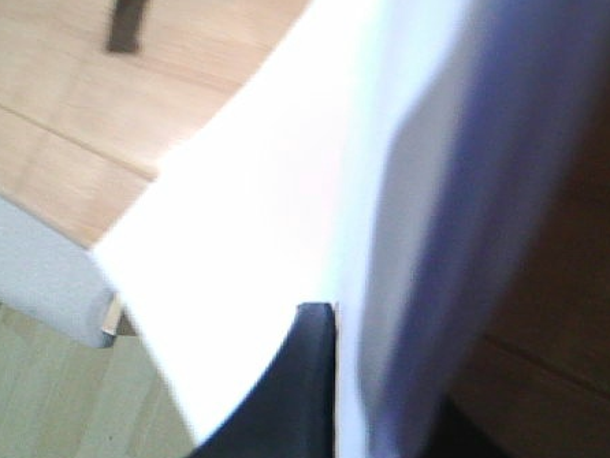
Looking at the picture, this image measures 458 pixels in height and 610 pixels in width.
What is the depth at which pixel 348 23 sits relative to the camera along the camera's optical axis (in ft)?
0.869

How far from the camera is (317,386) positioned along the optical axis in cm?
9.0

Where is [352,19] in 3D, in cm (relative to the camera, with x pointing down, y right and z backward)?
(-8.3, 1.8, -26.3)

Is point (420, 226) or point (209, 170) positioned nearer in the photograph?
point (420, 226)

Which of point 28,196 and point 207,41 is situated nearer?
point 207,41

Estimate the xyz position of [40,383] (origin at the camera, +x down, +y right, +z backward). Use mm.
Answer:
(315, -540, -1465)

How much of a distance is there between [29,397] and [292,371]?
1.534 m

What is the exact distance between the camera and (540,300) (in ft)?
0.655

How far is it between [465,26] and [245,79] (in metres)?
0.139

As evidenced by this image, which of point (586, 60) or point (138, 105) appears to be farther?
point (138, 105)

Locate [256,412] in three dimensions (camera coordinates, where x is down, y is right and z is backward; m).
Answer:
(0.022, -0.006, -0.084)

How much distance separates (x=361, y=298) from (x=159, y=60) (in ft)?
0.614

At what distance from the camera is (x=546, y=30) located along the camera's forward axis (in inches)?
6.39

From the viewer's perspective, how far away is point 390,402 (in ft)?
0.281

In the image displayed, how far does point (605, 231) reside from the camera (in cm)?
19.2

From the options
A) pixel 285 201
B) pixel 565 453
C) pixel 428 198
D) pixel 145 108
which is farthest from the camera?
pixel 145 108

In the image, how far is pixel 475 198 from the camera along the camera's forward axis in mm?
156

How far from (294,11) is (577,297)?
0.506ft

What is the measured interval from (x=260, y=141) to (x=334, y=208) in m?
0.050

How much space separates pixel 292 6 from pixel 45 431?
4.446 feet

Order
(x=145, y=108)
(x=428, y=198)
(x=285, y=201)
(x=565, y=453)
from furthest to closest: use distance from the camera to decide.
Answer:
(x=145, y=108), (x=285, y=201), (x=565, y=453), (x=428, y=198)

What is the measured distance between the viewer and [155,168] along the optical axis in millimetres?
301

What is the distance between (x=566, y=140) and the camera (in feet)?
0.675
